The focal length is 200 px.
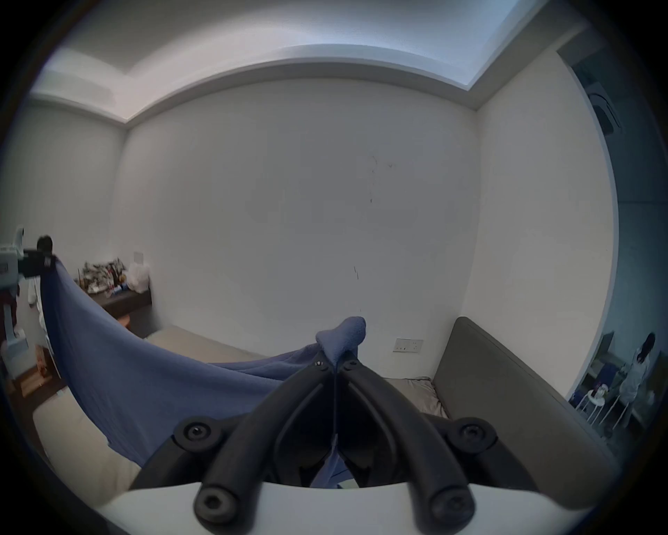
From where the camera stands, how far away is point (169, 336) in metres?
1.056

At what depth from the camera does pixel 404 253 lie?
39.75 inches

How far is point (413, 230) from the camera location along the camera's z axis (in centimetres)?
98.8

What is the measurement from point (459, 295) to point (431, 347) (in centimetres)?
36.0

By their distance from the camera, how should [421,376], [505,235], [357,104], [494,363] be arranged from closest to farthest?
[494,363], [505,235], [357,104], [421,376]

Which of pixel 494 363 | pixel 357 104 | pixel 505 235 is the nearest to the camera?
pixel 494 363

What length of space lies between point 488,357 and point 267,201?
1350mm

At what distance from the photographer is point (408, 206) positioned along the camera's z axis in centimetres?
97.2

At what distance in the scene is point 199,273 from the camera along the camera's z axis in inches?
43.81

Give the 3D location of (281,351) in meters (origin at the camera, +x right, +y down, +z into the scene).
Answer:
(-0.329, 0.525, 1.145)

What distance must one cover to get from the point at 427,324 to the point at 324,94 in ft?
5.015

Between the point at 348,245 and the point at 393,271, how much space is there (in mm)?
282

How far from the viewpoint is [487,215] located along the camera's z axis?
866 millimetres

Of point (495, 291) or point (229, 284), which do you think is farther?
point (229, 284)

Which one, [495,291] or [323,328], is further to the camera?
[323,328]

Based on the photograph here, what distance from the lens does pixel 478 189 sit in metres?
0.922

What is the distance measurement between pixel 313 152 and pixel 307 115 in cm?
26.3

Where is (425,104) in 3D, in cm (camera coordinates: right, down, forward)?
(57.2, -102.0, 86.6)

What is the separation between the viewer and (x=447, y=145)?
0.899 m

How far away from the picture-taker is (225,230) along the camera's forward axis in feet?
3.467

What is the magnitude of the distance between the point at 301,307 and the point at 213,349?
694mm

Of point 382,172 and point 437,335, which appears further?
point 437,335

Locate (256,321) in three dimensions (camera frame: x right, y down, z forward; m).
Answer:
(-0.473, 0.327, 1.126)
